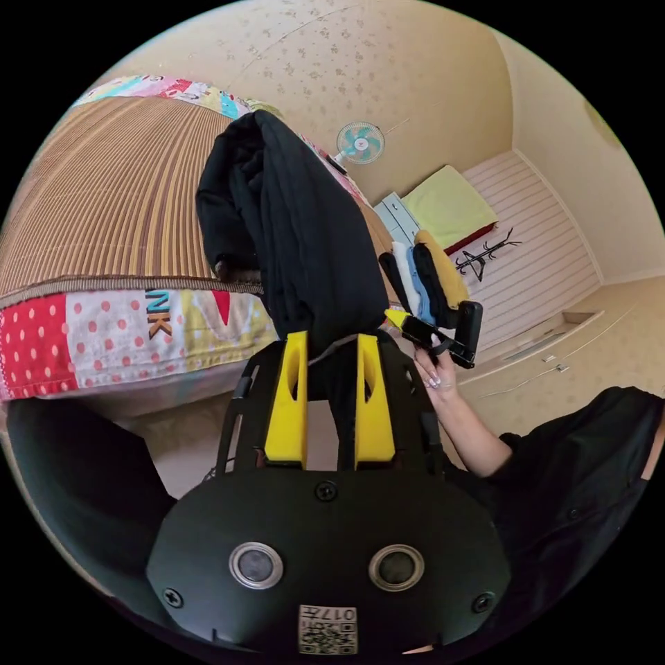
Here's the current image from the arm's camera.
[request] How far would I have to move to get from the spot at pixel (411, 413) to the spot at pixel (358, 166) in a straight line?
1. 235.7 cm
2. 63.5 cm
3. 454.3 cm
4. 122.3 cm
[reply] 1
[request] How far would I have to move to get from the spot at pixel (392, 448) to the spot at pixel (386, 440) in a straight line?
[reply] 0.4 cm.
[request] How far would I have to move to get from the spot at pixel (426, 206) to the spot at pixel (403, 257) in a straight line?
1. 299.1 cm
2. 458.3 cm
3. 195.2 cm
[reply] 3
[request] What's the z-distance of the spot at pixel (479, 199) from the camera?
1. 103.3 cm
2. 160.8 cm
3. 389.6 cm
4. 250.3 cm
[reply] 2
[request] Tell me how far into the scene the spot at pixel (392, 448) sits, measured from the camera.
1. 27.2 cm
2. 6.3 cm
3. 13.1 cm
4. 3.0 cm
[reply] 2
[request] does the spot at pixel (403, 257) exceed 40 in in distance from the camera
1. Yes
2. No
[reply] 2
